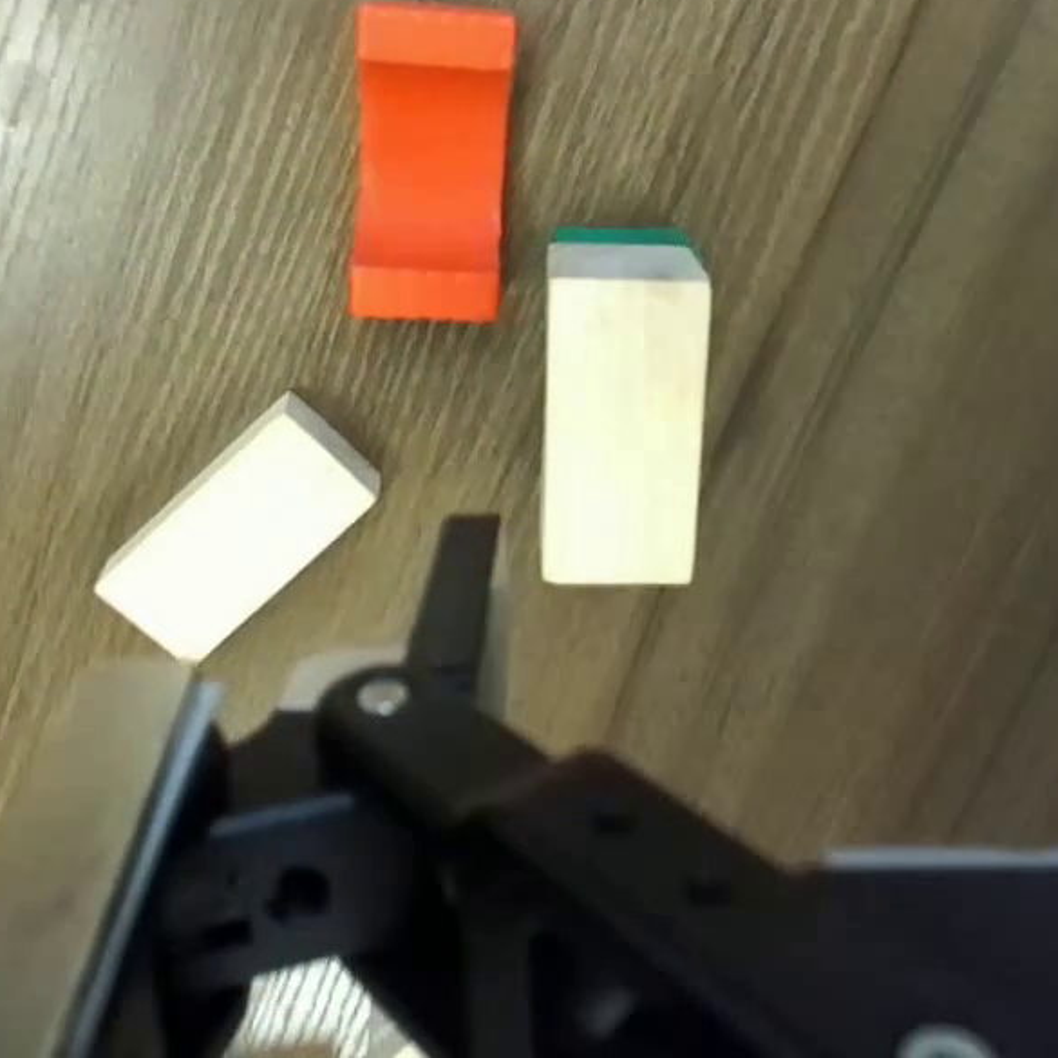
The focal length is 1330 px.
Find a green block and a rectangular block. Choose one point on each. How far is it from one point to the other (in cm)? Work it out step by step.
Green block: at (624, 236), depth ≈ 28.9 cm
Rectangular block: at (624, 425), depth ≈ 25.7 cm
Gap across the image ≈ 4.1 cm
Depth gap = 28.9 - 25.7 = 3.2 cm
Total distance = √(gap across the image² + depth gap²) = √(4.1² + 3.2²) = 5.2 cm
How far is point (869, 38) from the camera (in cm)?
28.8
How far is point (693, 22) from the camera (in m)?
0.283
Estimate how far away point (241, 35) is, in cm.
27.3
